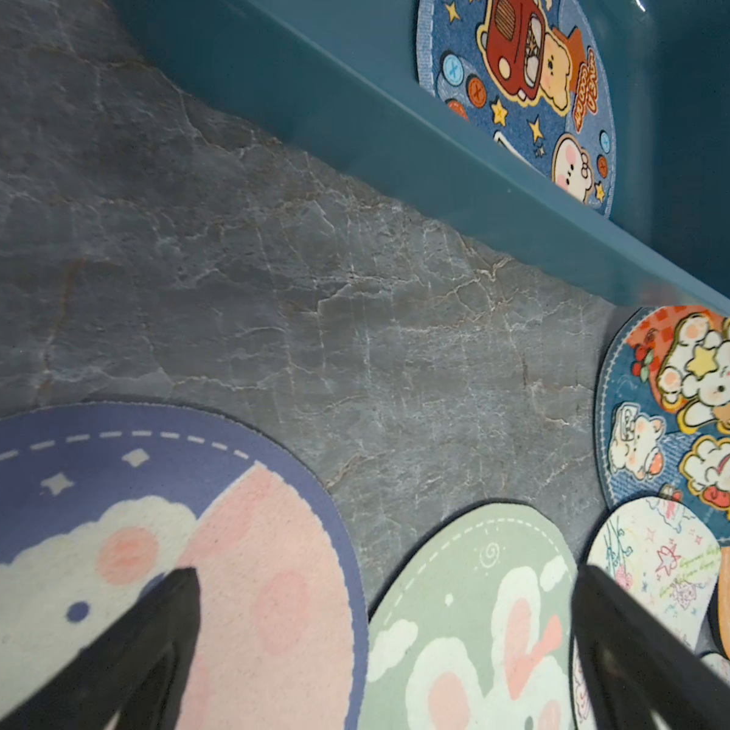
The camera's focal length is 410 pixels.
Tell me whether the teal storage box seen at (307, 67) is above or below the gripper axis in the wrist view, and how far. Answer: up by 0.102 metres
How deep is the teal storage box relative to the fingertips, in the gripper's pointing direction? Answer: 0.056 metres
In image terms, is the teal storage box left of the end effector? Answer: yes
